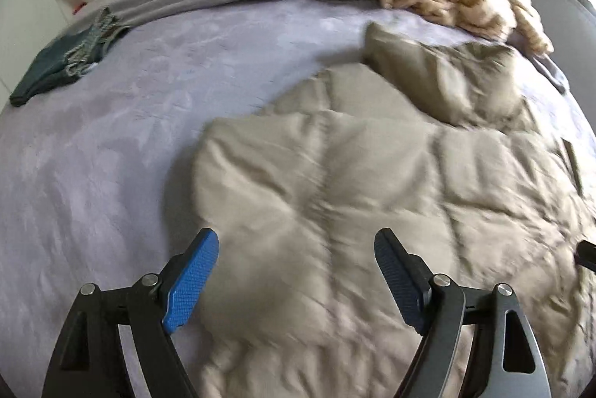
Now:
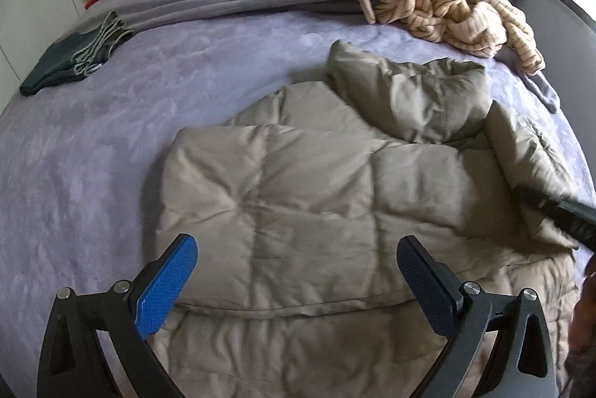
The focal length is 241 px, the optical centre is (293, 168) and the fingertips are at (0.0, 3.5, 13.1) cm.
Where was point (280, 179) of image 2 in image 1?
[347, 176]
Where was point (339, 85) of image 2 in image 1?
[383, 67]
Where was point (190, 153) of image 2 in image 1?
[230, 150]
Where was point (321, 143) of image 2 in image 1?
[381, 131]
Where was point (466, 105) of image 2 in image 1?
[502, 87]
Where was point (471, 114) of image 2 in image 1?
[508, 97]
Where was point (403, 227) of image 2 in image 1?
[473, 217]
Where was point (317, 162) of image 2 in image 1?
[384, 153]
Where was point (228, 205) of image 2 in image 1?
[287, 213]
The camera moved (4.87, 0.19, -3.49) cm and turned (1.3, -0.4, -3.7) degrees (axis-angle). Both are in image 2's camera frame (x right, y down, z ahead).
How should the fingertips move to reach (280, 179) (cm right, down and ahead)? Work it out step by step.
Same point in image 1: (347, 176)
Lens distortion: small
Corrected for the turn = (347, 176) rotated by (-1.3, 0.4, 3.7) degrees = (348, 185)
Parallax in x = 348 - 280 = 68 px
Pixels from centre = 348 - 293 = 55 px
Depth = (focal length * move right - pixels from centre * move ahead) / parallax = (241 * 4.87 - 55 * (-3.49)) / 68 = (1173.67 - (-191.95)) / 68 = 1365.62 / 68 = 20.1 cm
Right of the camera = (x - centre x) * depth / focal length = (280 - 293) * 20.1 / 241 = -1.1 cm
Down from the camera = (y - centre y) * depth / focal length = (179 - 168) * 20.1 / 241 = 0.9 cm
Offset = (right, down, depth) - fingertips = (-1.1, 0.9, 20.1) - (0.0, 3.5, 13.1) = (-1.1, -2.6, 7.0) cm
Between the fingers? no
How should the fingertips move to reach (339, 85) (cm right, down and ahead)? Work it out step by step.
Same point in image 1: (383, 67)
Lens distortion: too large to triangulate
Depth ~ 25.9 cm
Right of the camera ~ 5.2 cm
Down from the camera ~ -9.5 cm
Offset = (right, down, depth) - fingertips = (5.2, -9.5, 25.9) - (0.0, 3.5, 13.1) = (5.2, -13.0, 12.8) cm
Between the fingers? no
